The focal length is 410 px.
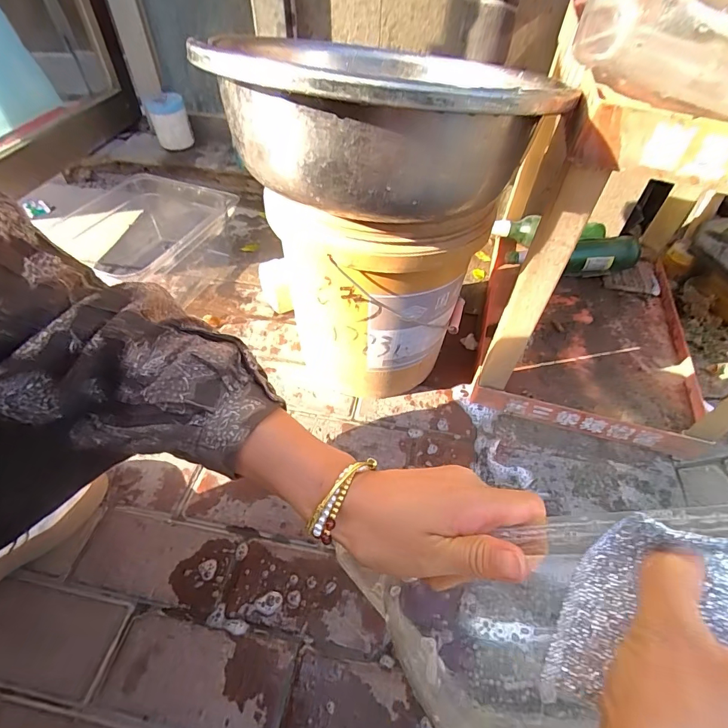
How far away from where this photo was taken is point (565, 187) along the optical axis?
405 millimetres

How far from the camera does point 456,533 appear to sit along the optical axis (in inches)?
8.41

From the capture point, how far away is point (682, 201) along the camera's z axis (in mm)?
841

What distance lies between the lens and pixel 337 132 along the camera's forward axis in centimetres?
32.7

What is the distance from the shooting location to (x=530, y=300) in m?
0.507

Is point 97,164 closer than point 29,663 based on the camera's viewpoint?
No

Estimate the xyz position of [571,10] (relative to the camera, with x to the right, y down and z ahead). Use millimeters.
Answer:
(341, -583, 668)

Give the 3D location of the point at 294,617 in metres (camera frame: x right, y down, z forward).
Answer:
(-0.082, 0.298, 0.476)

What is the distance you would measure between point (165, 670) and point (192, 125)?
1.263 meters

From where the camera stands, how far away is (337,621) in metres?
0.476

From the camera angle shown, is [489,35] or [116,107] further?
[116,107]

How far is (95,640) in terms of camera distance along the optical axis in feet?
1.508

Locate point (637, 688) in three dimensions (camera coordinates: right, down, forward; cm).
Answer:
(9.6, 11.4, 14.2)

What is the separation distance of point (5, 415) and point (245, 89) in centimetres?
30.7

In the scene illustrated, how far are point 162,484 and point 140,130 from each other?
110.5 centimetres

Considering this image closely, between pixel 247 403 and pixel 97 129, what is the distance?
4.230ft

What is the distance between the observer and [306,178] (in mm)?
368

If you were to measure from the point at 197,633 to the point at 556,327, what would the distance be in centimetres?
74.6

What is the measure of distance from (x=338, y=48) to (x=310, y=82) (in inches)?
15.39

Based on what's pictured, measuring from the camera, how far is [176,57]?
3.504 feet

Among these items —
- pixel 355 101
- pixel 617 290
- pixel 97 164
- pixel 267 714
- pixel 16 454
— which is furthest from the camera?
pixel 97 164

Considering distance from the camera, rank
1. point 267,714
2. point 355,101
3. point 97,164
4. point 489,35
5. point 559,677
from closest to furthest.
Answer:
point 559,677
point 355,101
point 267,714
point 489,35
point 97,164

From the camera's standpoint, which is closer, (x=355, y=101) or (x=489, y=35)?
(x=355, y=101)
